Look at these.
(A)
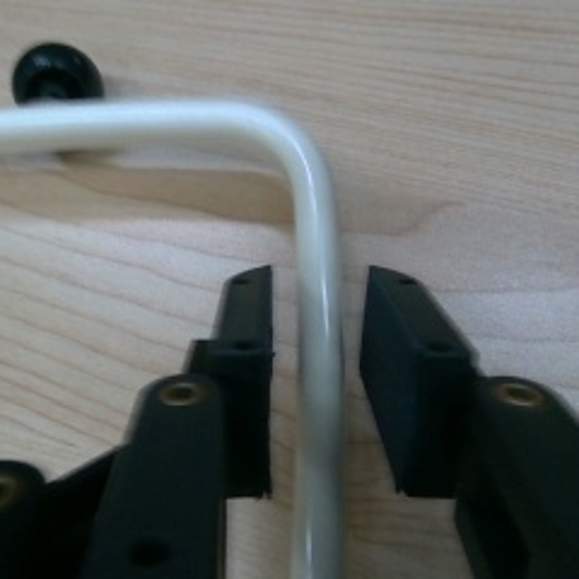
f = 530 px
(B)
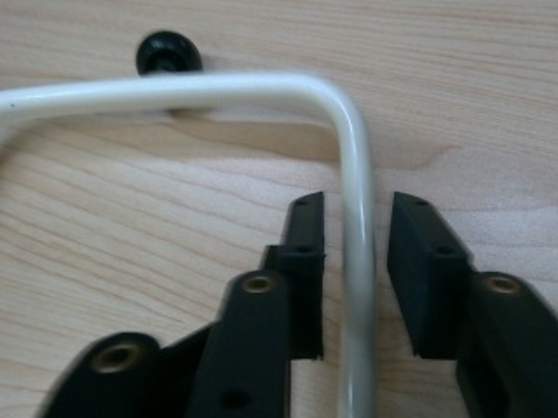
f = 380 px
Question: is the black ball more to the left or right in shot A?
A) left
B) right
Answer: A) left

